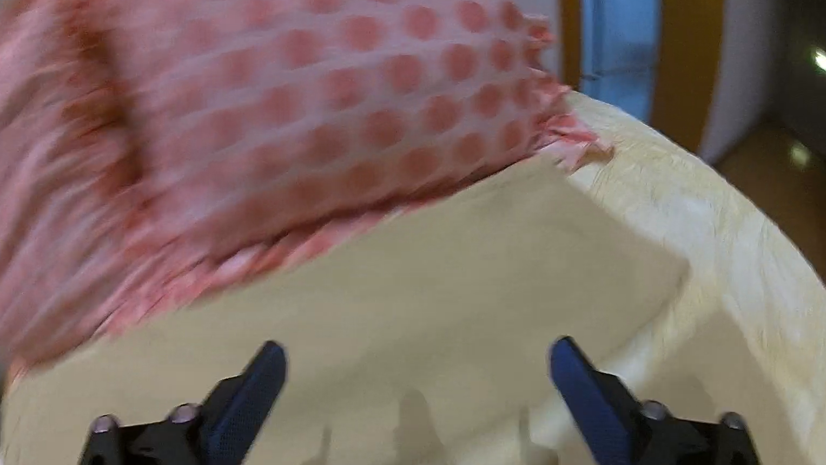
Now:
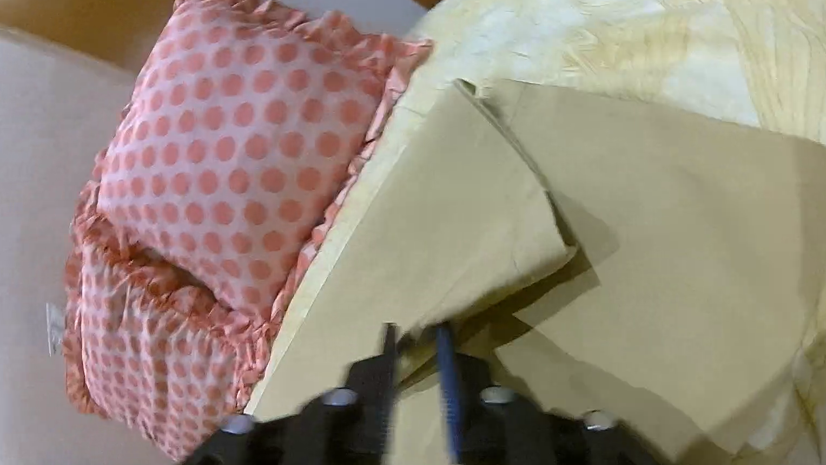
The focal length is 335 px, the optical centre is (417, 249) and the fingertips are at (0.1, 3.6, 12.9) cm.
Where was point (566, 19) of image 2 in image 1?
[756, 287]
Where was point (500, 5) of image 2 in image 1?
[700, 197]
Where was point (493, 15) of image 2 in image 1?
[694, 202]
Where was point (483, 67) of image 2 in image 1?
[697, 262]
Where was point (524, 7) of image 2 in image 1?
[724, 229]
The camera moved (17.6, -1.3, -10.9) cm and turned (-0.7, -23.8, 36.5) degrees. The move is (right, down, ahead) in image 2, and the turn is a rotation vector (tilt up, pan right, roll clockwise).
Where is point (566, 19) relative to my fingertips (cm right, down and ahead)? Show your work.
In image 1: (756, 287)
Lens distortion: too large to triangulate
Depth ≈ 14.7 cm
Right of the camera ≈ 8.7 cm
Down from the camera ≈ -13.5 cm
Offset = (right, down, depth) - fingertips = (8.7, -13.5, 14.7) - (0.1, 3.6, 12.9) = (8.6, -17.1, 1.8) cm
If I closed now, would that point be between the fingertips? no
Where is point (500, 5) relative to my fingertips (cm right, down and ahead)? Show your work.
In image 1: (700, 197)
Lens distortion: too large to triangulate
Depth ≈ 22.0 cm
Right of the camera ≈ 7.0 cm
Down from the camera ≈ -20.5 cm
Offset = (right, down, depth) - fingertips = (7.0, -20.5, 22.0) - (0.1, 3.6, 12.9) = (6.9, -24.1, 9.1) cm
If I closed now, would that point be between the fingertips? no
